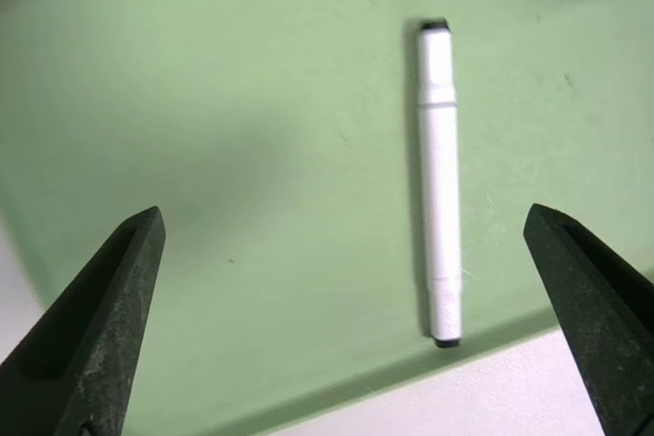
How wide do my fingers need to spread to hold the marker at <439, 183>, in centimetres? Close to 1.7 cm.
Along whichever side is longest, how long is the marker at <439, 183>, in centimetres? It measures roughly 15.0 cm.
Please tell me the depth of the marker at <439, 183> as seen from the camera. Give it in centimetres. Roughly 22.7 cm from the viewpoint.
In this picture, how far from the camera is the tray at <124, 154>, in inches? I'd estimate 9.1 in.
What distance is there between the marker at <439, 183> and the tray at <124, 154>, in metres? Best guess: 0.146 m.
